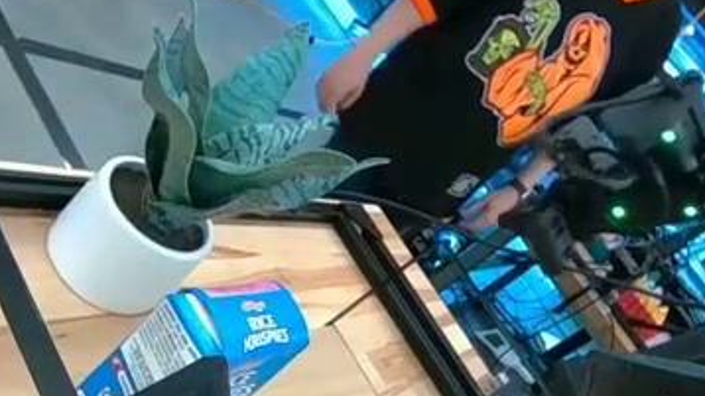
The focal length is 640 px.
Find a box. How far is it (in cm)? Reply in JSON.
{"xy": [243, 324], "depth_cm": 28.5}
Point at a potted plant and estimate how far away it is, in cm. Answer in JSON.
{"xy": [211, 170], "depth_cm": 39.3}
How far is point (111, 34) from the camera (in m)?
2.627
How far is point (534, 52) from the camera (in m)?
0.970
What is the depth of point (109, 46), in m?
2.557
